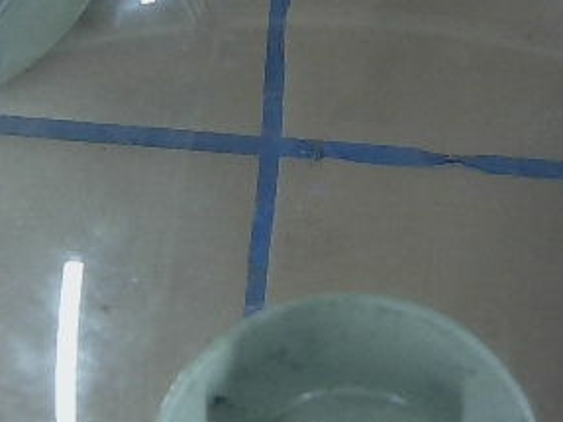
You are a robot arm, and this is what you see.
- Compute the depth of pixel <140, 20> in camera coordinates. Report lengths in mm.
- Approx. 442 millimetres
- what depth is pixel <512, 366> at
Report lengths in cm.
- Approx. 48.3 centimetres
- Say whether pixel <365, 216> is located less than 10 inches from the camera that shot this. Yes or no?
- No
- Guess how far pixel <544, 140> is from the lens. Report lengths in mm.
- Approx. 457 millimetres
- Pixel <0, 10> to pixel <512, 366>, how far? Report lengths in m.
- Approx. 0.365 metres
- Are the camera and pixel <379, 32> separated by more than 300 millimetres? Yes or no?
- Yes
